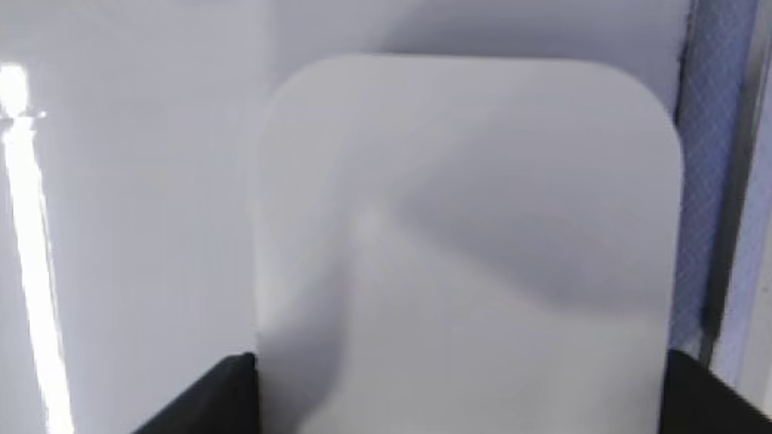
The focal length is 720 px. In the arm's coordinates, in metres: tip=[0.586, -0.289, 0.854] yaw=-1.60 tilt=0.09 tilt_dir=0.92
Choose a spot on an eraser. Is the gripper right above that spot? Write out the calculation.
Eraser: pixel (467, 289)
Where the gripper would land: (448, 397)
Offset right in the image ≈ 0.003 m
Offset up in the image ≈ 0.024 m
Image right, in the arm's axes = (cos(yaw), sin(yaw)) = (cos(-1.60), sin(-1.60)) = (-0.029, -1.000)
Image up, in the arm's axes = (-sin(yaw), cos(yaw)) = (1.000, -0.029)
Move = offset right · image right + offset up · image up = 0.003 · (-0.029, -1.000) + 0.024 · (1.000, -0.029) = (0.024, -0.004) m
Target = tip + move = (0.586, -0.289) + (0.024, -0.004) = (0.610, -0.293) m
Length of the move = √(0.024² + (-0.004)²) = 0.024 m
Lined up (within 0.02 m)? 0.024 ≥ 0.02, so no
